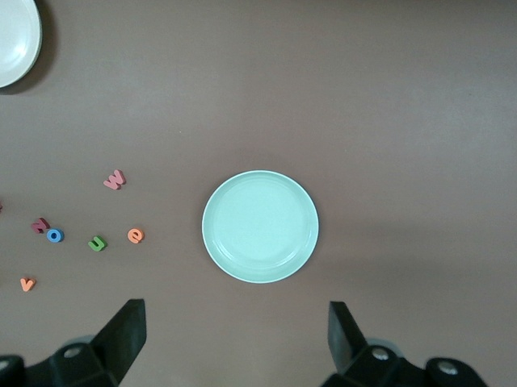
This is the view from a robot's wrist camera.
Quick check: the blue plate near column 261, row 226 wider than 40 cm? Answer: No.
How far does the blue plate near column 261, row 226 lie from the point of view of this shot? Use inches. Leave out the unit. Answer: 21.7
